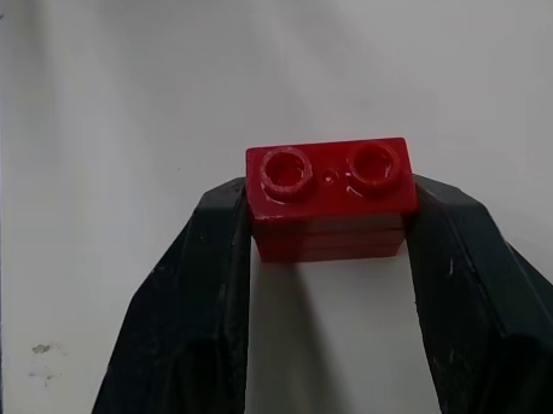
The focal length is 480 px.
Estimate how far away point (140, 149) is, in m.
0.138
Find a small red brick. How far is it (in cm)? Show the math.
Position in the image: (329, 196)
Edges: (250, 207), (416, 195)
Size in the image = sqrt((416 - 250)**2 + (207 - 195)**2) = 166 px
True size ~ 3.0 cm
Distance from the camera = focal length * true size / size in the image = 480 * 3.0 / 166 = 8.7 cm
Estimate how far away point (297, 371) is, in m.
0.102
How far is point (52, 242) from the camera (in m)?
0.127
